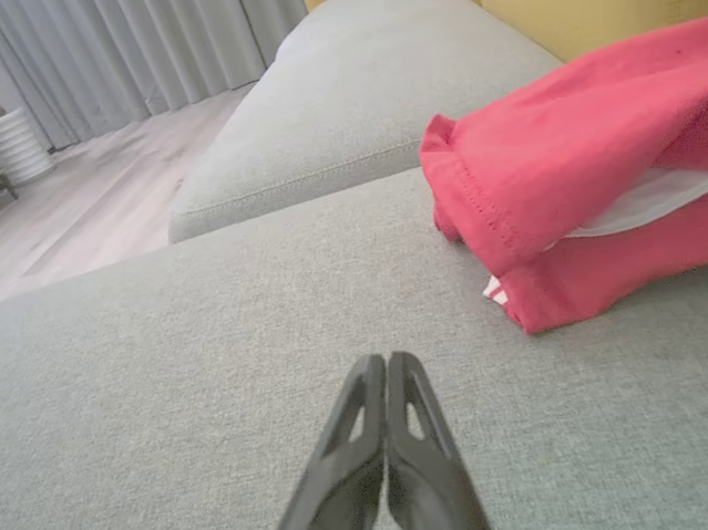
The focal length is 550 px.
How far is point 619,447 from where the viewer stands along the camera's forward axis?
0.169 m

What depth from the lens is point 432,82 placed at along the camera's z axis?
2.367 feet

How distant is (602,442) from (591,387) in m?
0.023

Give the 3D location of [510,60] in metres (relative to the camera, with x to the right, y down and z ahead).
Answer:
(0.204, -0.265, 0.734)

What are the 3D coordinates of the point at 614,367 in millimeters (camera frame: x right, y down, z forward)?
(97, 38, 195)

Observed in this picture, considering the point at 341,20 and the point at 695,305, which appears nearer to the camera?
the point at 695,305

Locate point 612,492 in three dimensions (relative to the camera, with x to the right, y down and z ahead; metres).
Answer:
(0.080, 0.070, 0.158)

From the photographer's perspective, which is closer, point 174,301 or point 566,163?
point 566,163

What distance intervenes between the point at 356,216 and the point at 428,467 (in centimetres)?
31.3

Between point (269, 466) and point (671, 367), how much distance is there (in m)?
0.154

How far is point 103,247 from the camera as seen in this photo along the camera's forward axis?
1809 mm

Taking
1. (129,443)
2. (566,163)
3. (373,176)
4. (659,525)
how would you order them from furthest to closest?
(373,176)
(129,443)
(566,163)
(659,525)

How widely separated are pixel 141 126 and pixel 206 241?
11.912ft

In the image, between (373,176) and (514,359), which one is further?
(373,176)

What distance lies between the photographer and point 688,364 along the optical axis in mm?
186

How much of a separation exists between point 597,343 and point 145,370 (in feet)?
0.733

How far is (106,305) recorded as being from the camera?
387mm

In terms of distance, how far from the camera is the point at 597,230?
211mm

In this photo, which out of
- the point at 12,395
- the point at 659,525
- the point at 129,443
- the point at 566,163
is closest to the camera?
the point at 659,525

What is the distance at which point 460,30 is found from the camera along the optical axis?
94.6cm

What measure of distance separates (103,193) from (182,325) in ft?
7.841

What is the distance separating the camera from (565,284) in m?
0.218

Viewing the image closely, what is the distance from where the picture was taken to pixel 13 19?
3.661m
